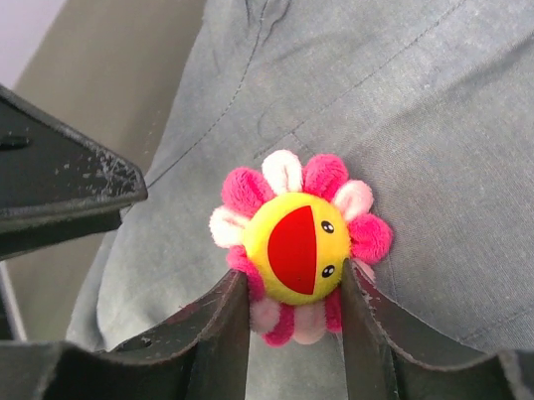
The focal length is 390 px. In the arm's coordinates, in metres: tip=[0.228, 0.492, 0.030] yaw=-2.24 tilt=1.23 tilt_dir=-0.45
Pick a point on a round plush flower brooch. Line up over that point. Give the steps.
Round plush flower brooch: pixel (295, 248)
Where the gripper would land: (299, 269)
Gap right in the picture: about 0.008 m
Gap up in the picture: about 0.004 m
Picture right, in the arm's axes = (cos(yaw), sin(yaw)) = (cos(-2.24), sin(-2.24)) = (-0.620, -0.784)
Picture up, in the arm's axes = (-sin(yaw), cos(yaw)) = (0.784, -0.620)
Move = gap right * picture right + gap up * picture up = 0.008 * (-0.620, -0.784) + 0.004 * (0.784, -0.620) = (-0.002, -0.009) m
Goal = tip + move = (0.228, 0.492) + (-0.002, -0.009) = (0.226, 0.483) m
Distance to move = sqrt((-0.002)^2 + (-0.009)^2) = 0.009 m
Lined up before the move (within 0.02 m)? 0.009 < 0.02, so yes
